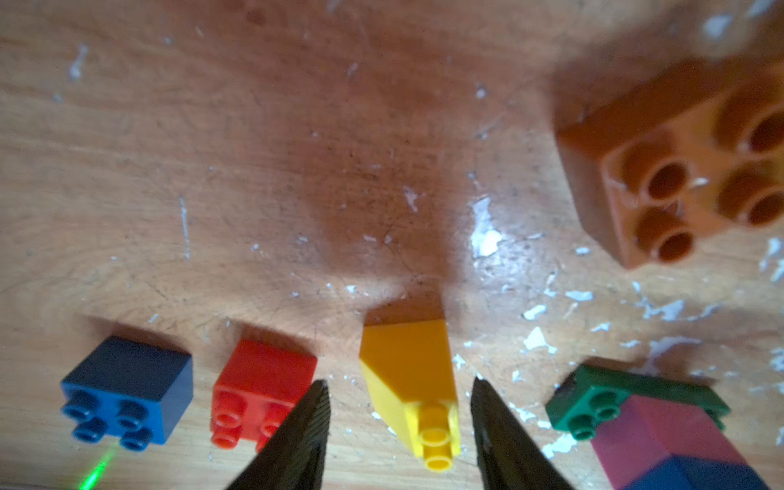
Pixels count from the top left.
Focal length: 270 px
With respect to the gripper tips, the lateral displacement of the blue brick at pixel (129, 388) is 9.8 centimetres to the left.
